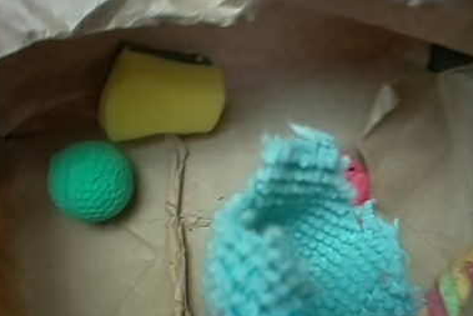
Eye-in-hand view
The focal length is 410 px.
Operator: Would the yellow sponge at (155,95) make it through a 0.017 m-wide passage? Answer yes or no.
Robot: No
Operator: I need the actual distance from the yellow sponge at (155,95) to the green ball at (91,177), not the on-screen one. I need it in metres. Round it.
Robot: I get 0.05 m.
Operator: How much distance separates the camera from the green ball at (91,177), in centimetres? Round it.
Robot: About 20 cm from the camera.
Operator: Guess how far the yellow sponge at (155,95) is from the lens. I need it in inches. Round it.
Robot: Looks like 8 in.
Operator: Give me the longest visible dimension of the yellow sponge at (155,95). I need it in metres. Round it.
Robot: I'd guess 0.06 m.
